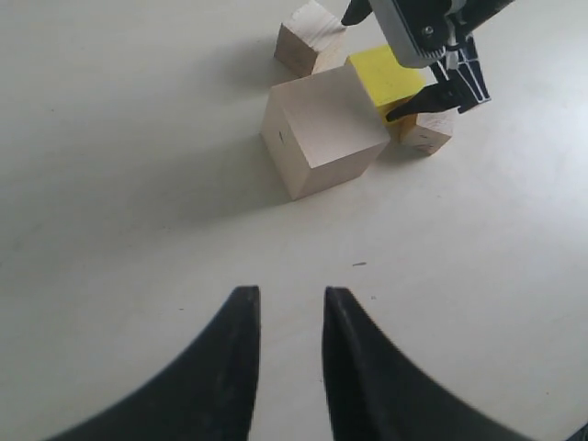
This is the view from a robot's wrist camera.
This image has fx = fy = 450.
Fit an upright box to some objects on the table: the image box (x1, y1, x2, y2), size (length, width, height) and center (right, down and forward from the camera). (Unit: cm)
small wooden block: [261, 66, 390, 199], [8.2, 8.0, 8.0], [2.3, -7.4, 41.2] cm

